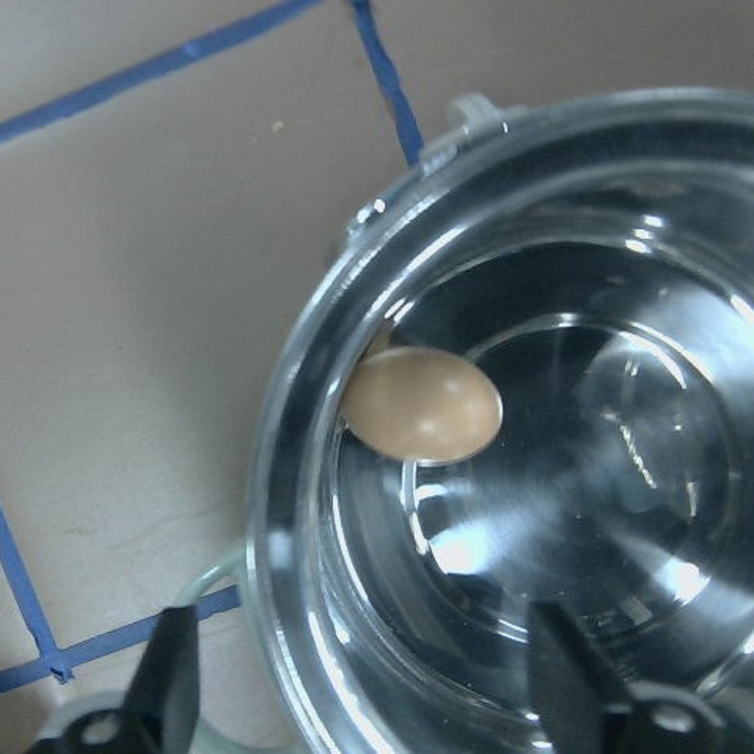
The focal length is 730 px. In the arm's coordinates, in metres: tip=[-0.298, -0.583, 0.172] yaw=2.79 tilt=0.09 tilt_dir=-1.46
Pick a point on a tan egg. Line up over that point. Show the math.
Tan egg: pixel (418, 404)
Spot straight below the gripper: (348, 523)
Gap right in the picture ≈ 0.025 m
Gap up in the picture ≈ 0.045 m
Picture right, in the arm's axes = (cos(yaw), sin(yaw)) = (cos(2.79), sin(2.79)) = (-0.939, 0.344)
Picture up, in the arm's axes = (-sin(yaw), cos(yaw)) = (-0.344, -0.939)
Move = gap right × picture right + gap up × picture up = 0.025 × (-0.939, 0.344) + 0.045 × (-0.344, -0.939) = (-0.039, -0.034) m
Goal = tip + move = (-0.298, -0.583) + (-0.039, -0.034) = (-0.337, -0.617) m
Length of the move = √((-0.039)² + (-0.034)²) = 0.052 m
Already lined up (within 0.02 m)? 0.052 ≥ 0.02, so no
